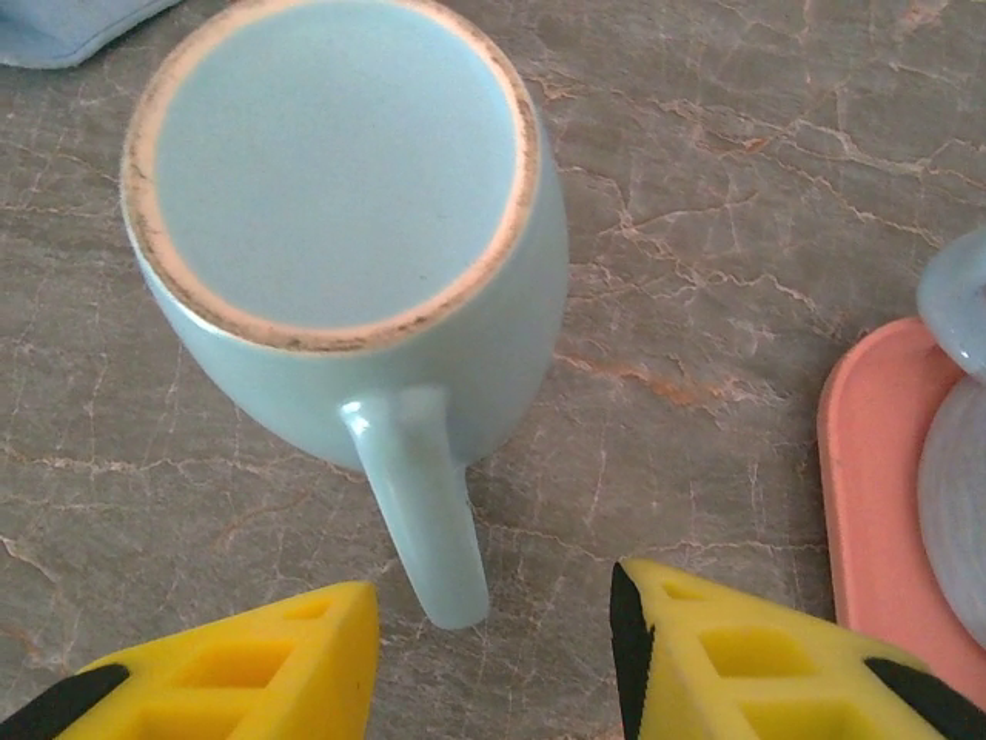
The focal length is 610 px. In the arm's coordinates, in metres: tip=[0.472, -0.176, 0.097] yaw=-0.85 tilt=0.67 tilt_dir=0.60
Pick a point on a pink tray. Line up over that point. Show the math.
Pink tray: at (885, 392)
Where the gripper would land: (485, 579)
Offset right in the image ≈ 0.121 m
Offset up in the image ≈ 0.044 m
Image right, in the arm's axes = (cos(yaw), sin(yaw)) = (cos(-0.85), sin(-0.85)) = (0.660, -0.751)
Image up, in the arm's axes = (-sin(yaw), cos(yaw)) = (0.751, 0.660)
Move = offset right × image right + offset up × image up = 0.121 × (0.660, -0.751) + 0.044 × (0.751, 0.660) = (0.113, -0.062) m
Goal = tip + move = (0.472, -0.176) + (0.113, -0.062) = (0.585, -0.238) m
Distance to move = √(0.113² + (-0.062)²) = 0.129 m
Lined up before moving (within 0.02 m)? 0.129 ≥ 0.02, so no
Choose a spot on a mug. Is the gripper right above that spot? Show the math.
Mug: at (952, 278)
Where the gripper would land: (485, 579)
Offset right in the image ≈ 0.120 m
Offset up in the image ≈ 0.067 m
Image right, in the arm's axes = (cos(yaw), sin(yaw)) = (cos(-0.85), sin(-0.85)) = (0.660, -0.751)
Image up, in the arm's axes = (-sin(yaw), cos(yaw)) = (0.751, 0.660)
Move = offset right × image right + offset up × image up = 0.120 × (0.660, -0.751) + 0.067 × (0.751, 0.660) = (0.130, -0.046) m
Goal = tip + move = (0.472, -0.176) + (0.130, -0.046) = (0.602, -0.222) m
Distance to move = √(0.130² + (-0.046)²) = 0.138 m
Lined up (within 0.02 m)? 0.138 ≥ 0.02, so no
